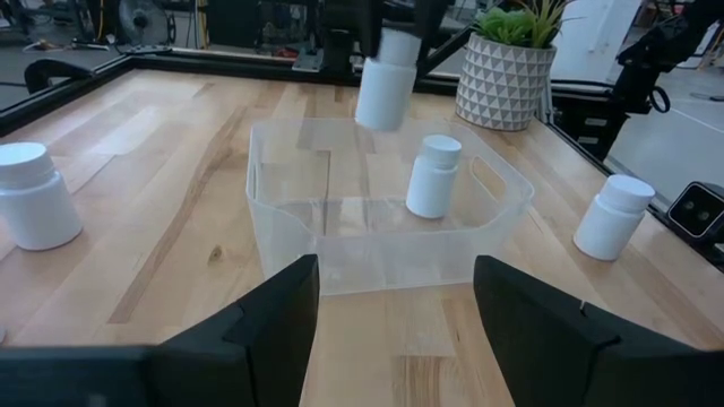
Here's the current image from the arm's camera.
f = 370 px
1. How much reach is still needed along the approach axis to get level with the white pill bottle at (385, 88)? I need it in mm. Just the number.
185
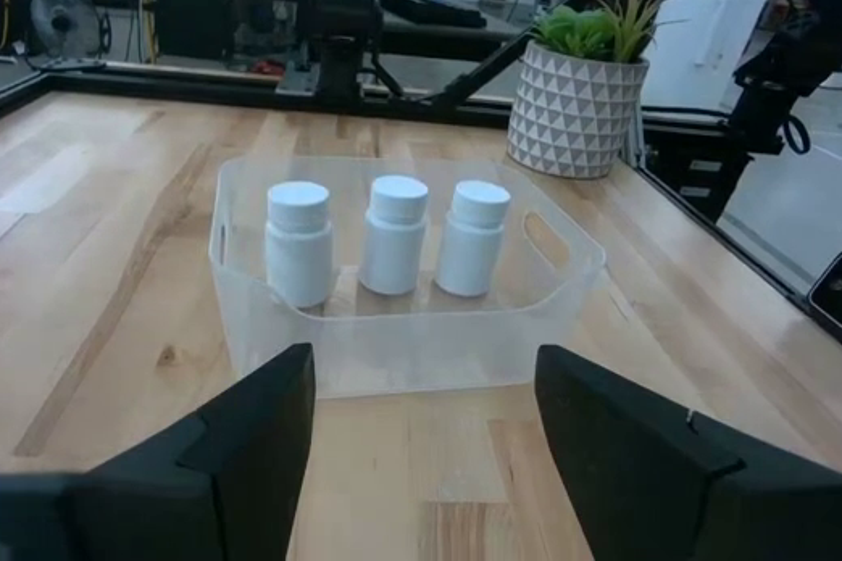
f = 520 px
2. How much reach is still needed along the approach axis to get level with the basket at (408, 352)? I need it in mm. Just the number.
130
